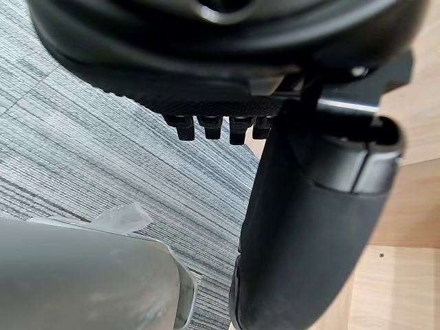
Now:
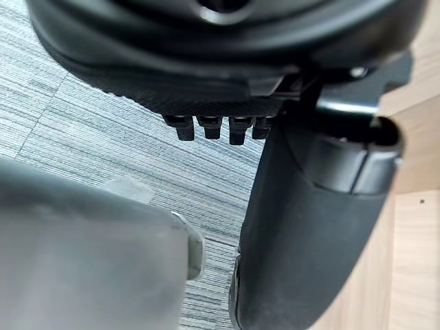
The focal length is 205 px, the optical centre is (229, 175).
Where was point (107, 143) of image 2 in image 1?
[88, 141]
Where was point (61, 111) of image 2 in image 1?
[46, 97]
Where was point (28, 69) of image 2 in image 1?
[21, 47]
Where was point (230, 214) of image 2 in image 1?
[203, 239]
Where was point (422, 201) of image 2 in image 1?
[382, 255]
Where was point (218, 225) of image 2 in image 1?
[189, 248]
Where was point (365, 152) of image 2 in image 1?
on the gripper
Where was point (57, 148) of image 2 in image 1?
[30, 135]
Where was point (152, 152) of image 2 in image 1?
[135, 160]
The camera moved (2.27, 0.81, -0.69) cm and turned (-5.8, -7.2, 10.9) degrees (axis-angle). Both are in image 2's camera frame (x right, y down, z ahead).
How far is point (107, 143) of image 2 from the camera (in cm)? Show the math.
Match in image 1: (88, 141)
Lens distortion: small
With the camera's turn undone = (88, 141) rotated by (5.8, 7.2, -10.9) degrees = (116, 146)
Disparity in x = 116 - 107 = 9 px, too small to triangulate
Depth by eye ≈ 44.0 cm
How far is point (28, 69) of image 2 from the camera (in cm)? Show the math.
Match in image 1: (21, 47)
Lens distortion: too large to triangulate
Depth by eye ≈ 40.5 cm
